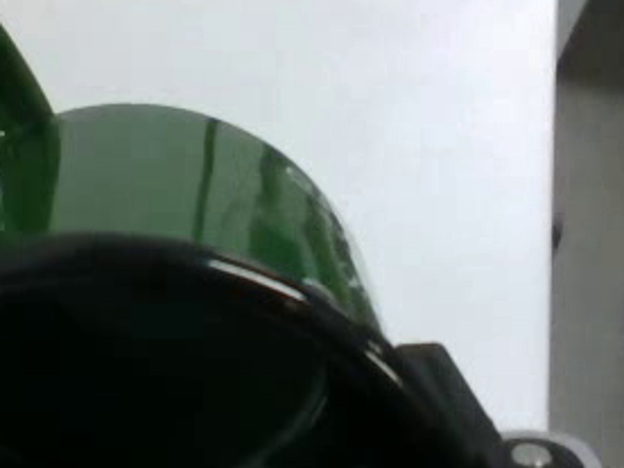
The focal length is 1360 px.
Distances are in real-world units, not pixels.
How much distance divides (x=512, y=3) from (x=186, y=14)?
0.162 metres

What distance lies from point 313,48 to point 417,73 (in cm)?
5.0

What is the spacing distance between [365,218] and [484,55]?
0.122 m

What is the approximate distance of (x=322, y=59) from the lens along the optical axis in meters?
0.646

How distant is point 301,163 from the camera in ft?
1.982

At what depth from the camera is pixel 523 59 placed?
668mm

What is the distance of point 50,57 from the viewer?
61.7cm

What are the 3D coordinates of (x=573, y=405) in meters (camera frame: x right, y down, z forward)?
(0.224, 0.149, 1.214)

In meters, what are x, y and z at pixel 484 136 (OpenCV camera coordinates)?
(0.078, -0.044, 0.633)

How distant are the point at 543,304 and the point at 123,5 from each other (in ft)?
0.786

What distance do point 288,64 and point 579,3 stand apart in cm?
66.9

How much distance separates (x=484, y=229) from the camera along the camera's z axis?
1.963 ft

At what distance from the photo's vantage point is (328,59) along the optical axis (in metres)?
0.647

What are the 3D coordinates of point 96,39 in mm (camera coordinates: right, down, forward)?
(-100, -90, 629)

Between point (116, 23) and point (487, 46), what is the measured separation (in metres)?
0.177

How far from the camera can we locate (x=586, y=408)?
121.6cm

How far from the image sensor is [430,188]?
608mm

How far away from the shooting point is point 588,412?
1.212m
